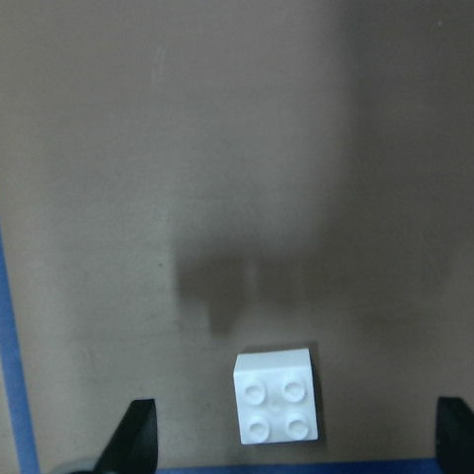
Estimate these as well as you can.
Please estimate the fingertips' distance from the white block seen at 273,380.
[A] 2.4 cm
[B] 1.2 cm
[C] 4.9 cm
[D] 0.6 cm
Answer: A
